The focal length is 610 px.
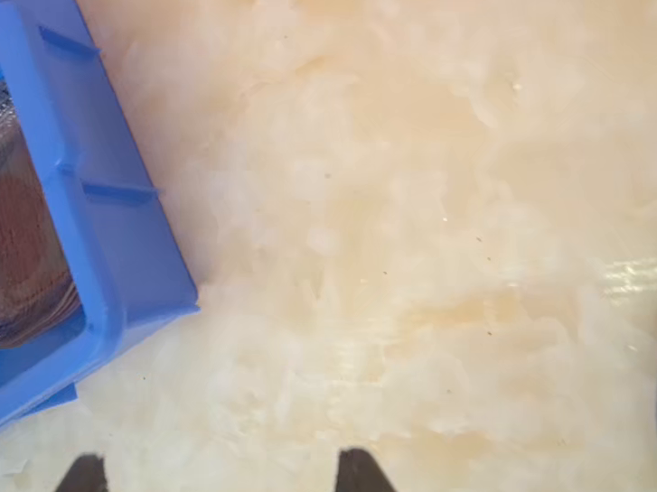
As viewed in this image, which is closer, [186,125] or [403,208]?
[403,208]

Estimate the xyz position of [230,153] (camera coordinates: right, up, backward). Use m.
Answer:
(-0.054, 0.048, -0.326)

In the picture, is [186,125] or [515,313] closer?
[515,313]

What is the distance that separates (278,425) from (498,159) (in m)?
0.160

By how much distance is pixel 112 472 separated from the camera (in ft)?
1.167

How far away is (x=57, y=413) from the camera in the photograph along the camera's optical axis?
0.371 metres

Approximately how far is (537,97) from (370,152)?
0.075m

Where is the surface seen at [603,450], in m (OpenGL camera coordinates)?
(0.103, -0.071, -0.274)

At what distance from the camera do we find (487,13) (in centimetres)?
28.2

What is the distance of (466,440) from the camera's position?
0.952 ft

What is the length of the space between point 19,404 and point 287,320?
130 mm

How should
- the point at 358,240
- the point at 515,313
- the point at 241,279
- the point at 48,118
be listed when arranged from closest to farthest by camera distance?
1. the point at 48,118
2. the point at 515,313
3. the point at 358,240
4. the point at 241,279

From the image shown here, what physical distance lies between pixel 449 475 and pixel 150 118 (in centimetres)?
22.9

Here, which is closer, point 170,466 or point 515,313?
point 515,313

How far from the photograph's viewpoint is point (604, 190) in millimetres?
270

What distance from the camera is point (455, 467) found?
0.292 meters

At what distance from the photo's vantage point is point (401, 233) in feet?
0.970

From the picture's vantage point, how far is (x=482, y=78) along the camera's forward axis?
0.930ft

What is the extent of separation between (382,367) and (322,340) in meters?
0.031

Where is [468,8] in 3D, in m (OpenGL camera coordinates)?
(0.064, 0.104, -0.285)

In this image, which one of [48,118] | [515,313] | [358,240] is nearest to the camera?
[48,118]

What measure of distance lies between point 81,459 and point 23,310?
28.2 cm

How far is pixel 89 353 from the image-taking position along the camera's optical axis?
24.1cm
